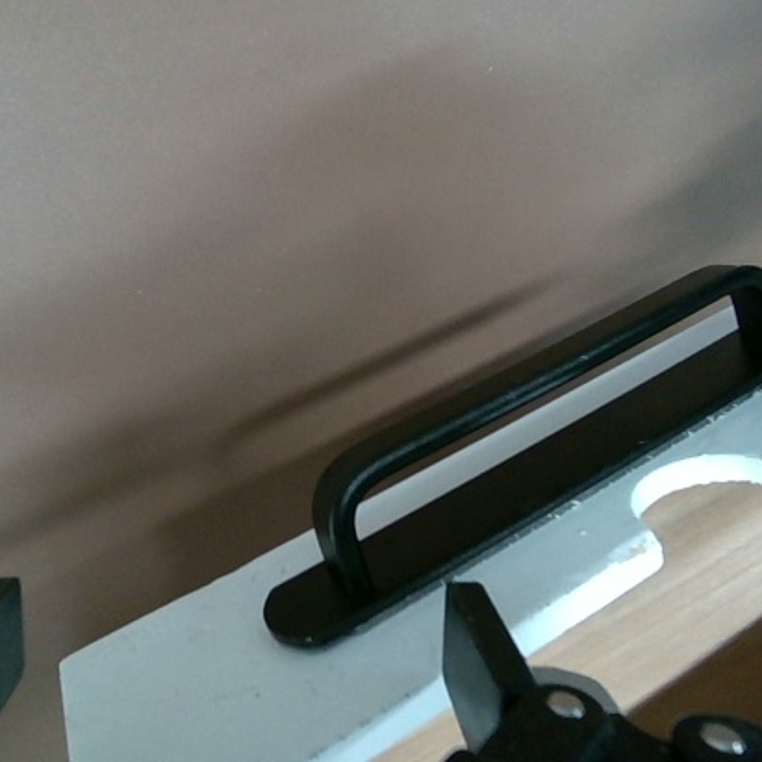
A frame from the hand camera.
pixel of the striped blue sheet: no striped blue sheet visible
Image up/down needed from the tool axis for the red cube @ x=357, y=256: red cube not visible
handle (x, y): x=538, y=375
